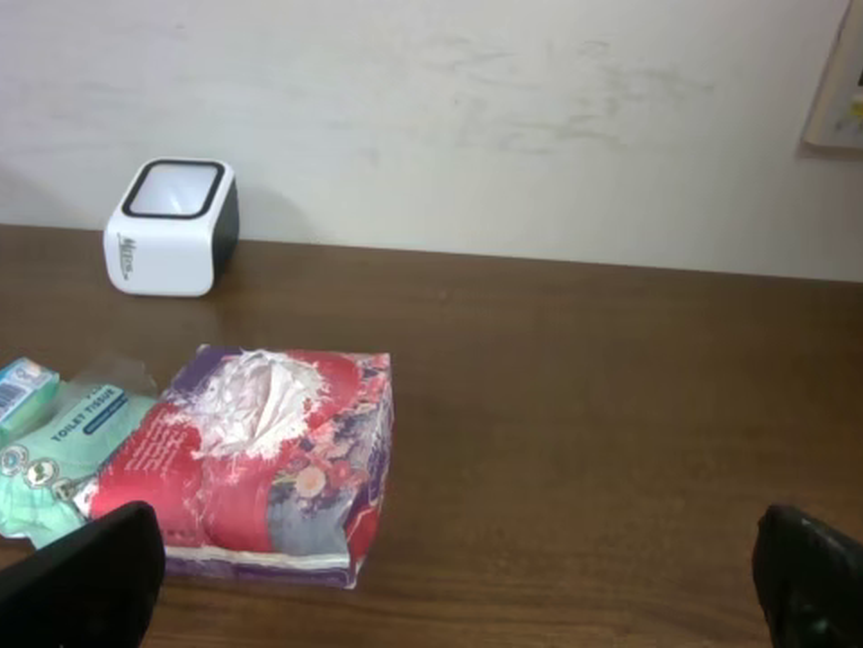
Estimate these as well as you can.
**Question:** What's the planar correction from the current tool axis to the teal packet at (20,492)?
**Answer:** left: 0.193 m and down: 0.106 m

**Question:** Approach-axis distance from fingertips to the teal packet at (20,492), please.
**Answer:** ~0.131 m

